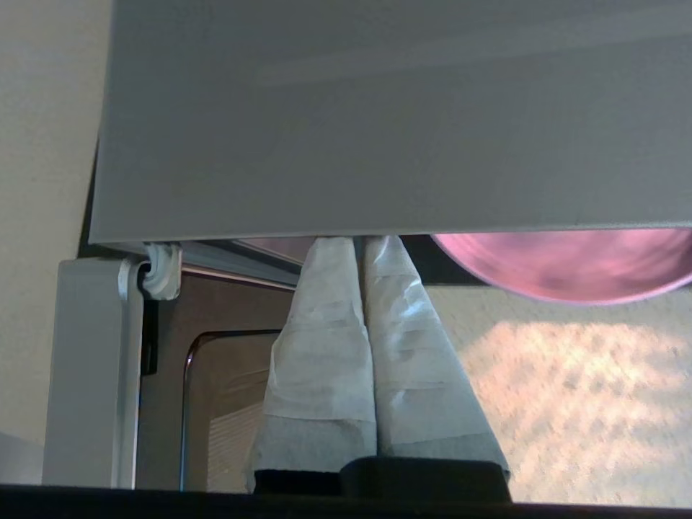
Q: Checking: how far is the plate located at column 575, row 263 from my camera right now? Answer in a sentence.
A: The distance from the camera to the plate located at column 575, row 263 is 28.4 centimeters.
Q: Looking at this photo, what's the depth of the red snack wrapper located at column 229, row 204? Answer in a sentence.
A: The camera can't see the red snack wrapper from here.
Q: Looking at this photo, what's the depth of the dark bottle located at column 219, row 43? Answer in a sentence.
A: I can't find the dark bottle in this picture.
